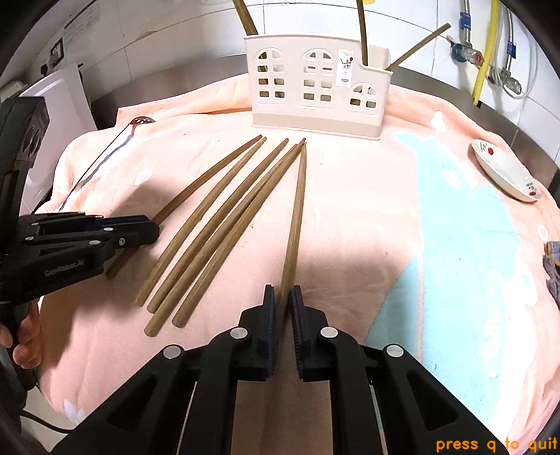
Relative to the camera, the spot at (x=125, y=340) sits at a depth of 10.5 cm.
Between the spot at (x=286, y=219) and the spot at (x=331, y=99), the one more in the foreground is the spot at (x=286, y=219).
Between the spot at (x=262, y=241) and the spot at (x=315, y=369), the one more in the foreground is the spot at (x=315, y=369).
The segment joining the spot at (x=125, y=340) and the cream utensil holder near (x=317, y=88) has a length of 32.3 cm.
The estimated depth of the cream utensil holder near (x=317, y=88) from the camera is 22.3 cm.
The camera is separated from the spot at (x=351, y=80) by 20.5 cm.
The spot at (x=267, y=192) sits 18.7 cm from the camera.
